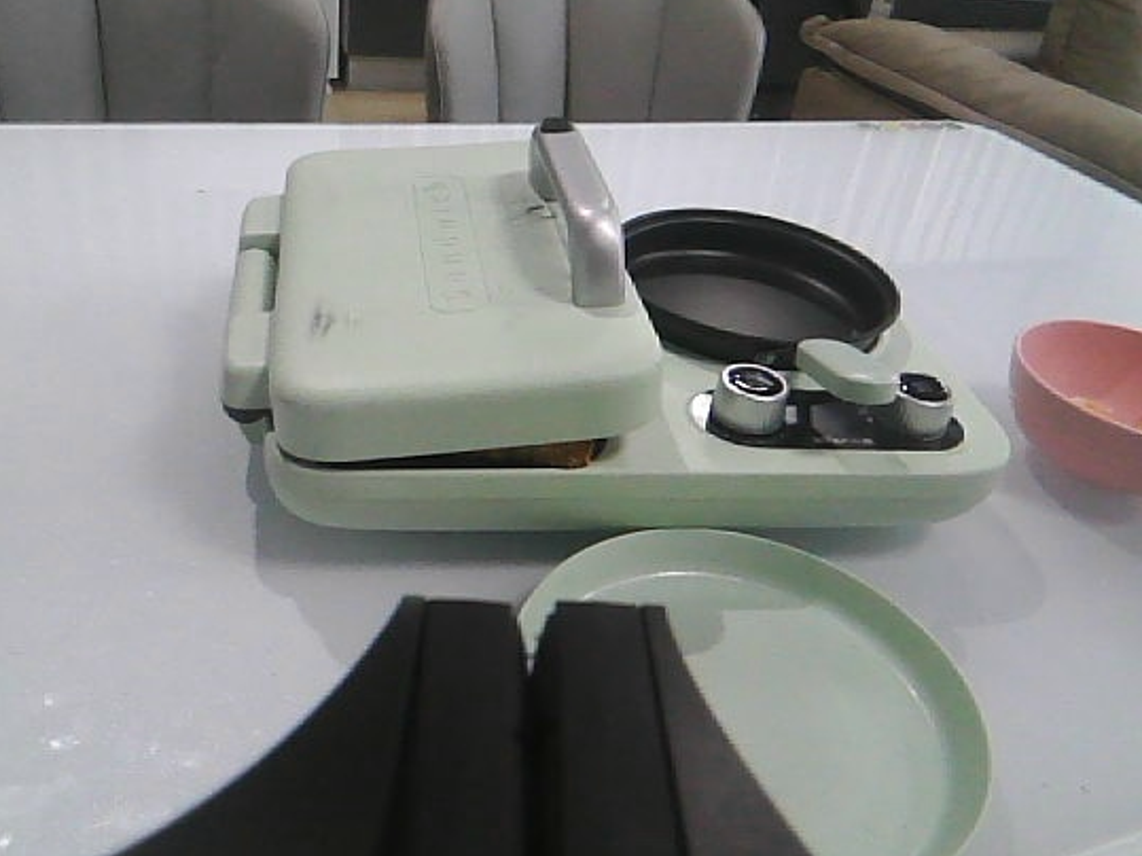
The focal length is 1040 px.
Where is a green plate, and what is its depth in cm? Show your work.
Position in the image: (812, 700)
Edges: (604, 542), (972, 831)
Apparent span = √((972 − 604)² + (831 − 542)²) = 468 px
Real span ≈ 17.5 cm
Distance = focal length × real span ÷ apparent span = 1040 × 17.5 ÷ 468 = 38.9 cm
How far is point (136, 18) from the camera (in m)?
1.197
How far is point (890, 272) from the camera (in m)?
0.798
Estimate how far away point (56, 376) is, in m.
0.553
